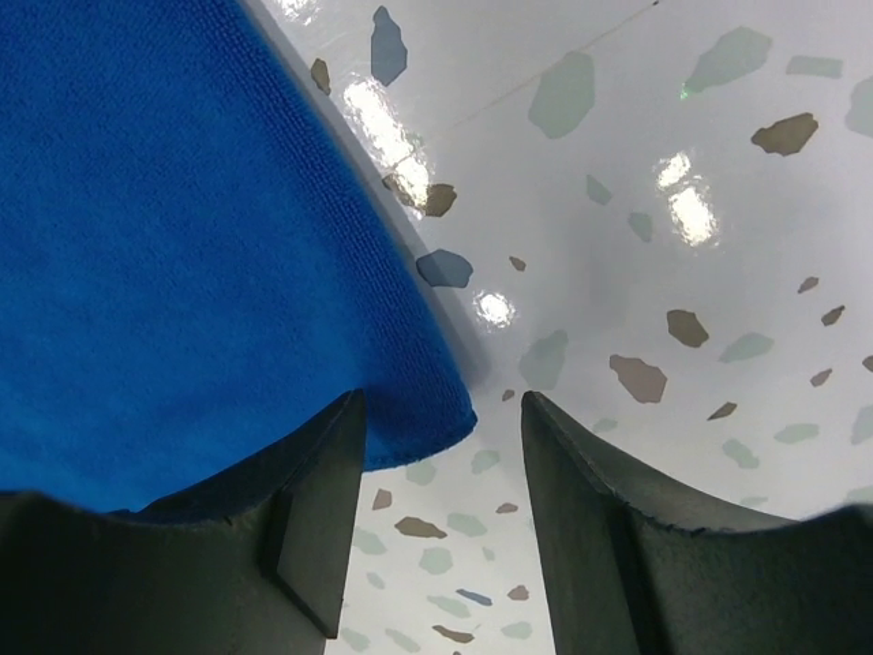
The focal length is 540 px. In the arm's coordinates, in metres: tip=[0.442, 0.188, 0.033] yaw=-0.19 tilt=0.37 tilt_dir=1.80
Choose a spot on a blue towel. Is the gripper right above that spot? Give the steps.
Blue towel: at (205, 279)
Going straight down, the gripper lands at: (447, 382)
Gap right in the picture ≈ -0.075 m
Gap up in the picture ≈ 0.024 m
Picture right, in the arm's axes = (cos(yaw), sin(yaw)) = (cos(-0.19), sin(-0.19)) = (0.982, -0.189)
Picture up, in the arm's axes = (-sin(yaw), cos(yaw)) = (0.189, 0.982)
Move = gap right · picture right + gap up · picture up = -0.075 · (0.982, -0.189) + 0.024 · (0.189, 0.982) = (-0.069, 0.038) m
Target = tip + move = (0.442, 0.188) + (-0.069, 0.038) = (0.373, 0.226) m
Length of the move = √((-0.069)² + 0.038²) = 0.079 m
Lined up (within 0.02 m)? 0.079 ≥ 0.02, so no
